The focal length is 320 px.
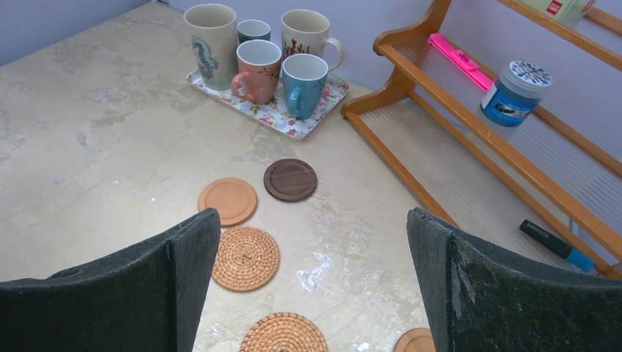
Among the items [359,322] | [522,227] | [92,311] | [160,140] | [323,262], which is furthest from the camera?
[160,140]

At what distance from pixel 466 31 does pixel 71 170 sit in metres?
0.712

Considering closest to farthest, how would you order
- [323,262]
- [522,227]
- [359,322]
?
[359,322], [323,262], [522,227]

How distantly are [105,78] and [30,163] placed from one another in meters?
0.236

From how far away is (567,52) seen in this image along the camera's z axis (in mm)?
460

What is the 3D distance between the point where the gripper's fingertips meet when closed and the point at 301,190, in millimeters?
381

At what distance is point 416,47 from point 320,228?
0.359 metres

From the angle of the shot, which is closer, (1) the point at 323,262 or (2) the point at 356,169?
(1) the point at 323,262

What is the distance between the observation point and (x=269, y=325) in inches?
15.80

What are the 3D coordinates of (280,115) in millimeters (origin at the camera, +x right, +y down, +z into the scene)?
(-73, -131, 637)

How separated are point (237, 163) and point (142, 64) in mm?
360

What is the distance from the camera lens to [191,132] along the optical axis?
1.927 ft

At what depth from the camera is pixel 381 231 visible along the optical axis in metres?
0.506

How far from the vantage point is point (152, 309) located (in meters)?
0.088

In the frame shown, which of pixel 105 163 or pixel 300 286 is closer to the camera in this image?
pixel 300 286

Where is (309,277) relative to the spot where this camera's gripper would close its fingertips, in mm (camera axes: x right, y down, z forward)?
(-9, 120, 298)

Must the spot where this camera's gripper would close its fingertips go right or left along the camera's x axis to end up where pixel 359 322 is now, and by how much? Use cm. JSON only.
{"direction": "right", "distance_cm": 5.8}

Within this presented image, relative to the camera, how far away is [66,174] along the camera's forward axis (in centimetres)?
50.5

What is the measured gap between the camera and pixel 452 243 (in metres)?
0.102

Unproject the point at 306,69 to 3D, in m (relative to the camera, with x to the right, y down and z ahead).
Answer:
(-0.020, -0.205, 0.584)

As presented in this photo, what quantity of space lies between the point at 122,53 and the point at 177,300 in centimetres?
79.0

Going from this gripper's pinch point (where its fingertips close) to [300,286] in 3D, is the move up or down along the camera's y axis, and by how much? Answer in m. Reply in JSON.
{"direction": "down", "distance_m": 0.130}

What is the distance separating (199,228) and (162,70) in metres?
0.685

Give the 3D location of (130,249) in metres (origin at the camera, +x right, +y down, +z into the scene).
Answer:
(-0.056, 0.021, 0.095)

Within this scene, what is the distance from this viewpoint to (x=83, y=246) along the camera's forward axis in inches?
17.29

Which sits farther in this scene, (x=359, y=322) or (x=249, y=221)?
(x=249, y=221)

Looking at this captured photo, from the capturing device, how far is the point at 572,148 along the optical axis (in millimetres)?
451
